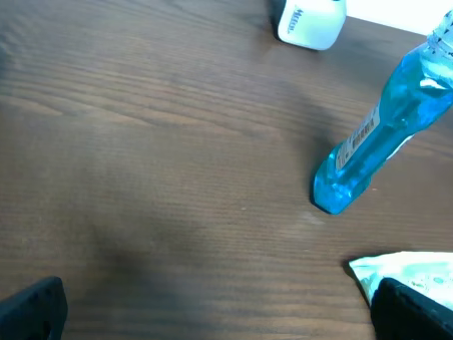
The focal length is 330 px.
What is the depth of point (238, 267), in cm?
22.4
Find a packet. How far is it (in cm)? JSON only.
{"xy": [425, 270], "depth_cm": 23.1}
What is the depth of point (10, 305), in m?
0.074
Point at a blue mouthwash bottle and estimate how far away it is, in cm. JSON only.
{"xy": [418, 98], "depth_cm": 19.3}
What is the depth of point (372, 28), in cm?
56.7
